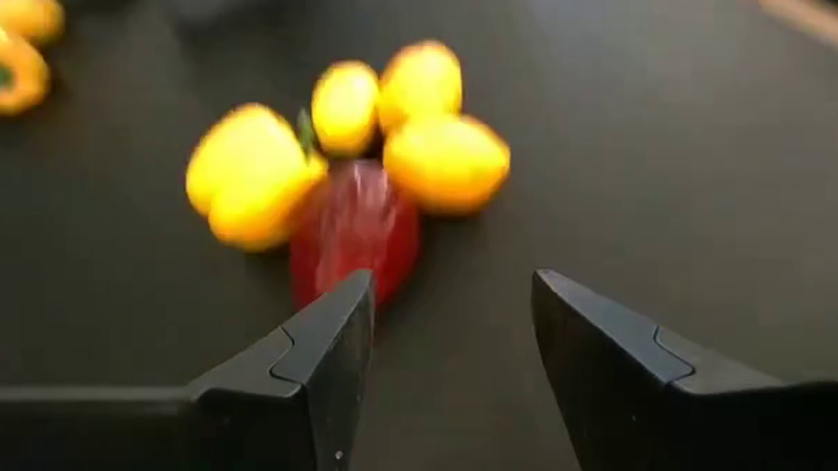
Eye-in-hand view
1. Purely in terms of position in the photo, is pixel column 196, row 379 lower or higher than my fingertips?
Pixel column 196, row 379 is lower in the photo.
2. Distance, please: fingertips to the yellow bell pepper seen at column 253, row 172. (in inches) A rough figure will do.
8 inches, roughly.
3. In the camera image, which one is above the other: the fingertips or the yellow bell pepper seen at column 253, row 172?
In the camera image, the yellow bell pepper seen at column 253, row 172 is above the fingertips.
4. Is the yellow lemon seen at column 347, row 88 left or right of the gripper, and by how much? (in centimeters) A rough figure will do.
It's 7 centimeters to the left.
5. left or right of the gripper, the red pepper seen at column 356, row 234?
The answer is left.
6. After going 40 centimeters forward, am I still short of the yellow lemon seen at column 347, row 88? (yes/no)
no
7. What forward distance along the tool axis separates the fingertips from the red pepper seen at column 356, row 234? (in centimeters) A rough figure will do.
Around 14 centimeters forward.
